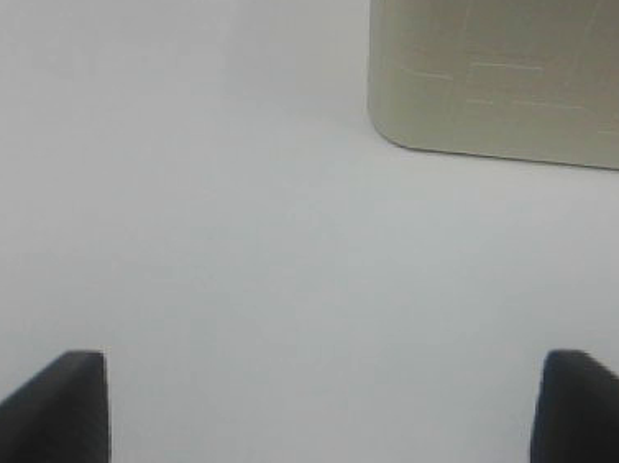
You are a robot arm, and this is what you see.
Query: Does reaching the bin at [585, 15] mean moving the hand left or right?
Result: Right
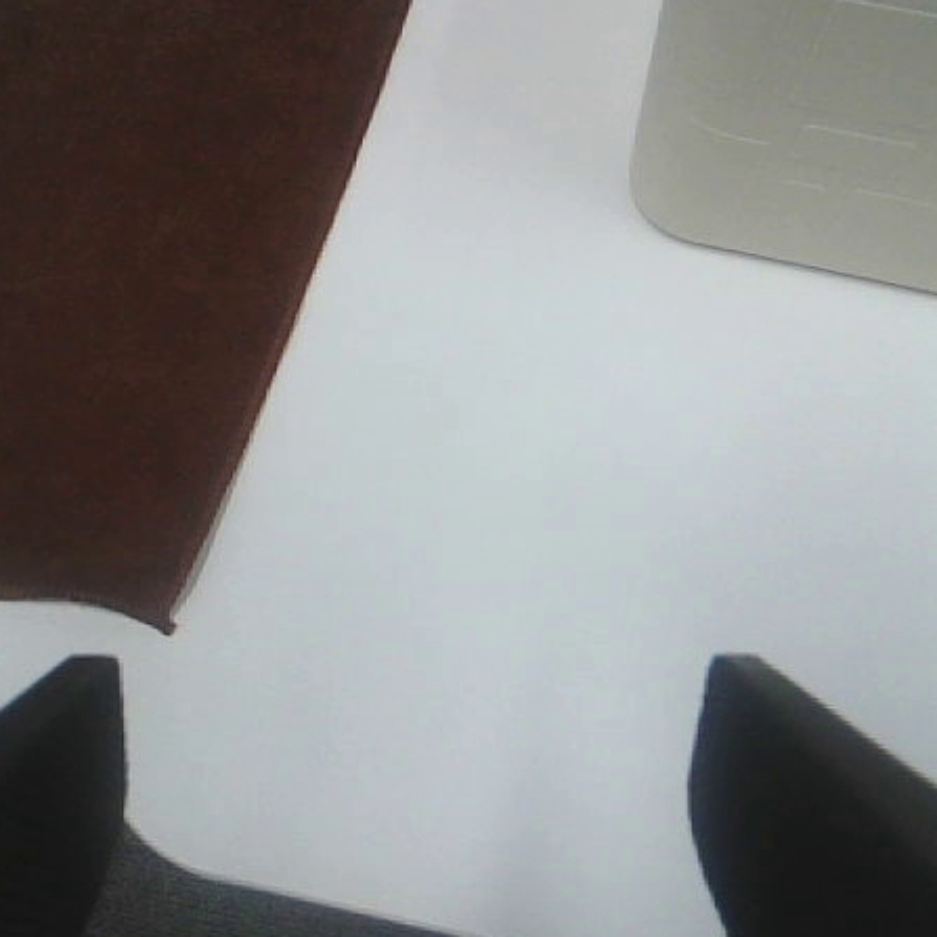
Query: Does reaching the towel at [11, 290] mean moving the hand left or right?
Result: Left
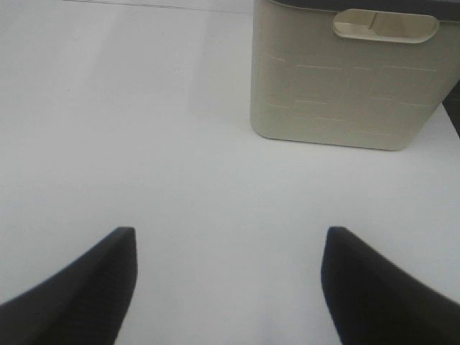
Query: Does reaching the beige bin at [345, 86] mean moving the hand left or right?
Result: Right
